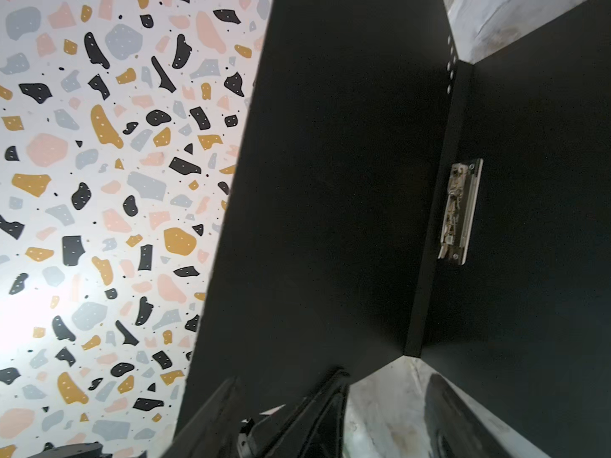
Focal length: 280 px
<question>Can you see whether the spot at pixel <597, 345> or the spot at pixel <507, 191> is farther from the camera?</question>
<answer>the spot at pixel <507, 191></answer>
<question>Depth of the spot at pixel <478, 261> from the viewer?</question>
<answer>24.5 cm</answer>
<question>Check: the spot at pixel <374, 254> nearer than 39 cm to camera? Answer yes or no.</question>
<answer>yes</answer>
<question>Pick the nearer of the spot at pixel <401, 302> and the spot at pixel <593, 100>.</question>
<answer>the spot at pixel <593, 100></answer>
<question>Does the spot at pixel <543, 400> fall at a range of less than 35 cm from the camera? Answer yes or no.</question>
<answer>yes</answer>
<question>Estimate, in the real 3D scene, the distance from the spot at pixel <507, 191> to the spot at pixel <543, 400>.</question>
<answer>15.0 cm</answer>
